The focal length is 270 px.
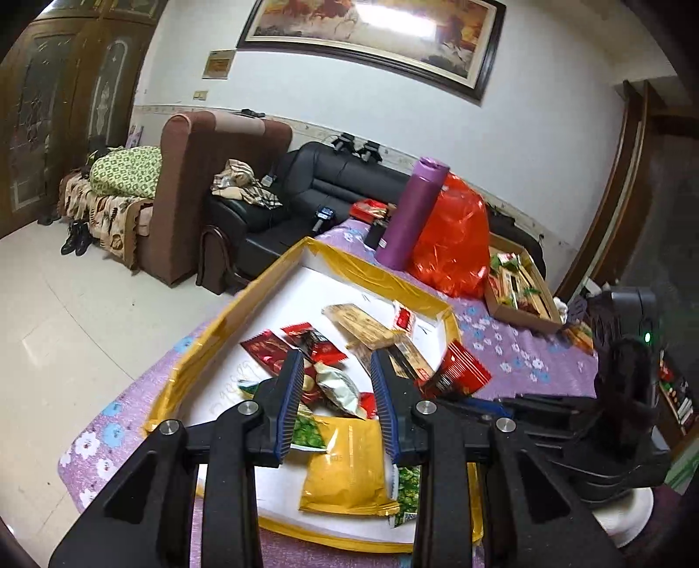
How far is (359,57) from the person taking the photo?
134.8 cm

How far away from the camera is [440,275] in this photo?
47.3cm

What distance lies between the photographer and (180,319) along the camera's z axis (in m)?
1.173

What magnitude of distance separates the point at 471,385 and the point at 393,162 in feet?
5.816

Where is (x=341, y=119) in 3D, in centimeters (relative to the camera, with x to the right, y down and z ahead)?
(3.4, -115.3, 160.3)

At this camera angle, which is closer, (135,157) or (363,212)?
(363,212)

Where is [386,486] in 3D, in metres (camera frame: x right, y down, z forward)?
(0.034, 0.134, 0.142)

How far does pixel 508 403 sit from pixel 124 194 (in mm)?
1801

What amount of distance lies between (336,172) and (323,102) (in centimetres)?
61.1

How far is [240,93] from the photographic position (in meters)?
1.644

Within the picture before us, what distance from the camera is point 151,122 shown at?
6.240ft

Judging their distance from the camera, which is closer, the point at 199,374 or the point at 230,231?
the point at 199,374

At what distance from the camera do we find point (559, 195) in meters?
1.381

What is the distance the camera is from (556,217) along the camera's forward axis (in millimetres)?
1453

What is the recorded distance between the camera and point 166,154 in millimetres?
931

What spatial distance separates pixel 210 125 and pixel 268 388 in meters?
1.260

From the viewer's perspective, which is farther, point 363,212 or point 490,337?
point 363,212

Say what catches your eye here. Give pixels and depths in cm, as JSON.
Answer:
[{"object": "yellow packet", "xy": [345, 468], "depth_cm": 14.2}, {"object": "green pea packet", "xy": [308, 431], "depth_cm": 15.3}, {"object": "silvery white packet", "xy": [339, 389], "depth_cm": 18.8}]
